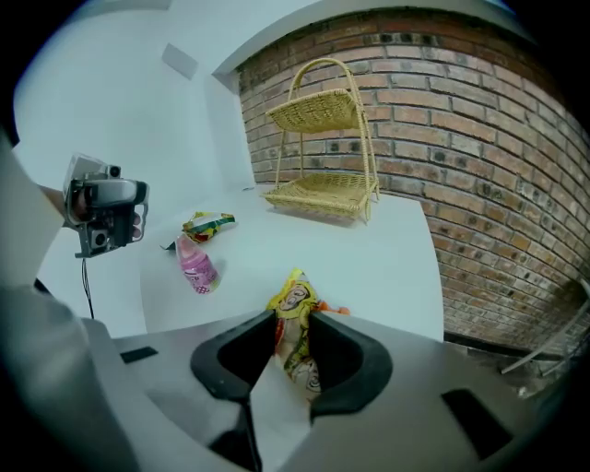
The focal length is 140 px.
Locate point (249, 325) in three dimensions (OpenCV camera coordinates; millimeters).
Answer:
(-28, 51, 76)

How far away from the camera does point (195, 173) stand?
540 mm

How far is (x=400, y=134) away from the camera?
31.8 cm

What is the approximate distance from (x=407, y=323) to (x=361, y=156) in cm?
52.3

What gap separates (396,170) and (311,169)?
34.2 cm

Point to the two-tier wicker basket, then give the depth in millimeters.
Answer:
(324, 157), 510 millimeters

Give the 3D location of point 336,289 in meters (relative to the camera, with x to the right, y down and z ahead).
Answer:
(0.046, 0.053, 0.148)

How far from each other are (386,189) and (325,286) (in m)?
0.48

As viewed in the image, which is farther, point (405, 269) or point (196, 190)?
point (196, 190)

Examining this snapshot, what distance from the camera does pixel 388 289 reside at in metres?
0.14

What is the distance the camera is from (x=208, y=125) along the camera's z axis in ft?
1.63

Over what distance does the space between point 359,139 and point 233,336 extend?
0.59 meters

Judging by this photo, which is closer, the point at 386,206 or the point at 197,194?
the point at 386,206

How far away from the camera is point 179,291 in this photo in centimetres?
16.1

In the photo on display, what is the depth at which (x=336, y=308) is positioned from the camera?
0.426 feet

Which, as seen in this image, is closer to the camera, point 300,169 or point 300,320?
point 300,320

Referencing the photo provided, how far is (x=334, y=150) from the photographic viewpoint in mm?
474

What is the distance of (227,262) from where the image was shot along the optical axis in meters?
0.21
